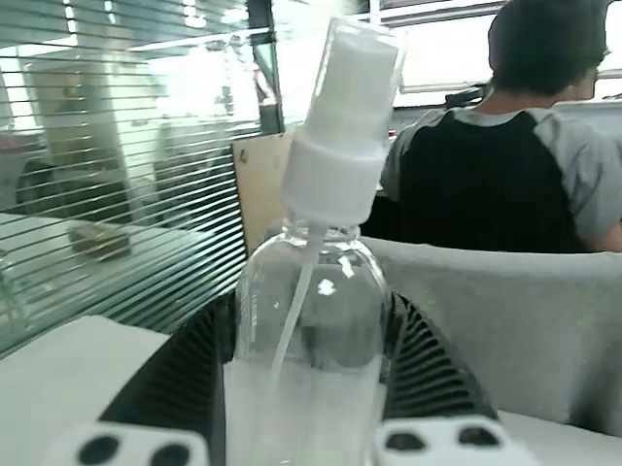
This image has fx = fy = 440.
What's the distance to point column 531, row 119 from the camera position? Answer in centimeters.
I'd estimate 73.6cm.
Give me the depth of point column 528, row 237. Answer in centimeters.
Its depth is about 74.9cm.
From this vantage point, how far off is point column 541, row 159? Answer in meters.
It's 0.719m away.
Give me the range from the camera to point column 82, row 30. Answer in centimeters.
79.6cm from the camera.
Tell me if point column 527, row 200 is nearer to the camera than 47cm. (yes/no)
No.
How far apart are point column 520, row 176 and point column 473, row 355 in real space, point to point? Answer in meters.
They're about 0.379m apart.
